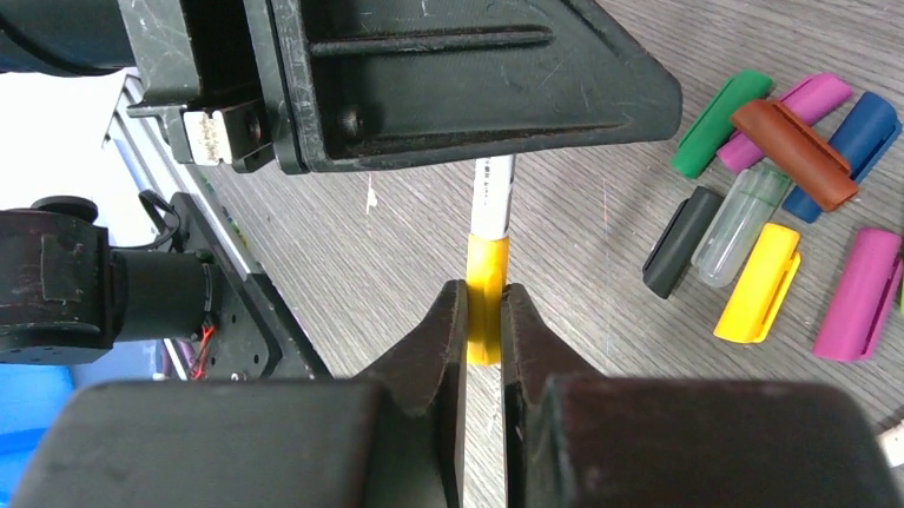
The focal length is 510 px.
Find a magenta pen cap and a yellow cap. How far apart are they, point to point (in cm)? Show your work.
Magenta pen cap: at (858, 310), depth ≈ 14.9 cm
Yellow cap: at (772, 265), depth ≈ 16.3 cm
Difference in the image plane ≈ 2.2 cm
Depth difference = 16.3 − 14.9 = 1.4 cm
Total distance = √(difference in the image plane² + depth difference²) = √(2.2² + 1.4²) = 2.6 cm
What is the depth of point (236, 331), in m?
0.347
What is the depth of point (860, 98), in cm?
15.4
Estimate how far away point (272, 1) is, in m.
0.087
